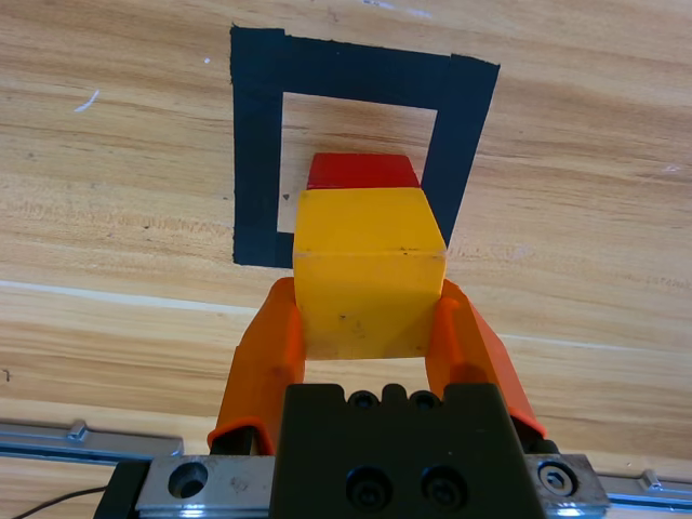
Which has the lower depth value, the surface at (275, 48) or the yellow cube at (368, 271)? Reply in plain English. The yellow cube at (368, 271), by the look of it.
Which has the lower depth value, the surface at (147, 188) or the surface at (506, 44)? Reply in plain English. The surface at (506, 44), by the look of it.
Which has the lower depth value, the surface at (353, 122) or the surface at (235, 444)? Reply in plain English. The surface at (235, 444), by the look of it.
